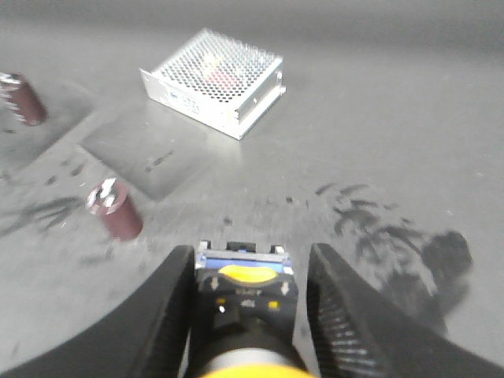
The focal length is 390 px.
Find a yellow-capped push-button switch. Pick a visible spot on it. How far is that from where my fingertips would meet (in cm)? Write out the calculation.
Where the fingertips would meet: at (251, 273), depth ≈ 12.0 cm
Yellow-capped push-button switch: at (249, 275), depth ≈ 10.4 cm
Ahead = object depth - fingertip depth = 10.4 - 12.0 = -1.6 cm
Right of the fingertips ≈ -0.1 cm
Down from the fingertips ≈ -0.4 cm
Distance = √(ahead² + right² + down²) = √((-1.6)² + (-0.1)² + (-0.4)²) = 1.7 cm
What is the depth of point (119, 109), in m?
0.449
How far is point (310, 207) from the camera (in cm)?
35.8
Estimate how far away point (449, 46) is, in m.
0.511
